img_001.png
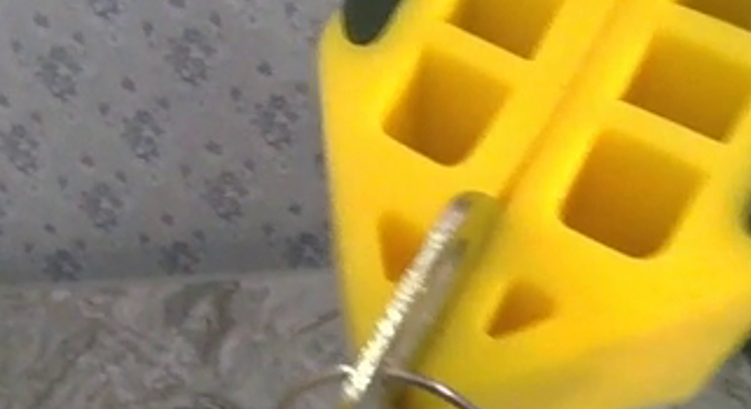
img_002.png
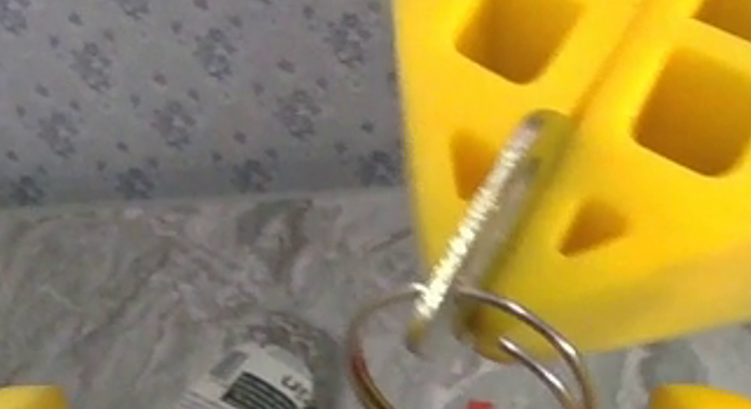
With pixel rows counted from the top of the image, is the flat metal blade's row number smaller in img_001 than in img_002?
no

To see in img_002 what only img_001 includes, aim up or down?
up

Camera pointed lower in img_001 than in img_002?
no

